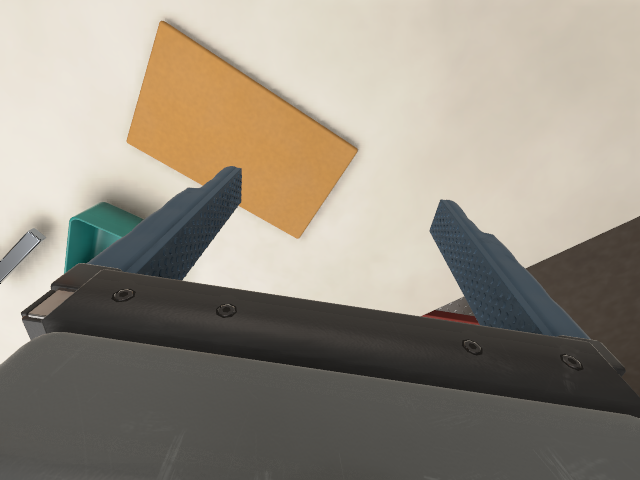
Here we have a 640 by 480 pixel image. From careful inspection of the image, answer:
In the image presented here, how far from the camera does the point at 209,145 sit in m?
0.34

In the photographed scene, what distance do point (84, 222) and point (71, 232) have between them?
2.0 cm

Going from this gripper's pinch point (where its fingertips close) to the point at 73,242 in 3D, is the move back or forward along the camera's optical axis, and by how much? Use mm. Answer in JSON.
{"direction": "forward", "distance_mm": 161}

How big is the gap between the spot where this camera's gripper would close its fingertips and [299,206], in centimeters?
16.0

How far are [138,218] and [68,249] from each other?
0.269 feet

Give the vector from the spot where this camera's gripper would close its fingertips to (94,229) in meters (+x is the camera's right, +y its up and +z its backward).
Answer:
(-0.301, -0.013, -0.192)

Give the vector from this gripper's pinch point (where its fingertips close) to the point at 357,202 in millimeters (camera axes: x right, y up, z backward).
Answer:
(31, 17, -156)

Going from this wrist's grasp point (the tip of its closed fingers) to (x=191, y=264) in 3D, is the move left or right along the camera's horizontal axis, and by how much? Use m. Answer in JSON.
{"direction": "left", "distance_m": 0.070}

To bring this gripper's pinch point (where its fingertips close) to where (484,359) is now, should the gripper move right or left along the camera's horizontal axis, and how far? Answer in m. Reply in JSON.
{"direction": "right", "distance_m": 0.025}

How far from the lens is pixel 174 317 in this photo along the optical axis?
69 millimetres

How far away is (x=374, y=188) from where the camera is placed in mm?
353

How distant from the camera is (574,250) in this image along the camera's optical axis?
1.19 m

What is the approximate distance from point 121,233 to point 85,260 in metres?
0.11

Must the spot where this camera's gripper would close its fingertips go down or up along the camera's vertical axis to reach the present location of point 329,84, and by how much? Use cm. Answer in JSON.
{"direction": "up", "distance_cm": 12.6}

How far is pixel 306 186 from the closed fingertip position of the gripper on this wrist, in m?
0.15

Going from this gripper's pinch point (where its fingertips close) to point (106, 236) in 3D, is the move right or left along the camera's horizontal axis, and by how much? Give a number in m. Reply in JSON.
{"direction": "left", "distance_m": 0.292}

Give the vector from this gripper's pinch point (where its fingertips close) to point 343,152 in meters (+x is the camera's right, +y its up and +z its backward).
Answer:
(0.013, 0.066, -0.122)

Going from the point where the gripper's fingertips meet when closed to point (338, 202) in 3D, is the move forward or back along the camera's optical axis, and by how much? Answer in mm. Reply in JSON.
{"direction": "forward", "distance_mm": 158}

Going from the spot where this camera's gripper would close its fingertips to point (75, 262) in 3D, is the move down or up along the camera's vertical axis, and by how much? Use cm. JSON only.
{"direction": "down", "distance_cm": 5.5}

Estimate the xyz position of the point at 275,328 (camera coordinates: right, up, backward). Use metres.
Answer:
(-0.010, -0.020, -0.070)
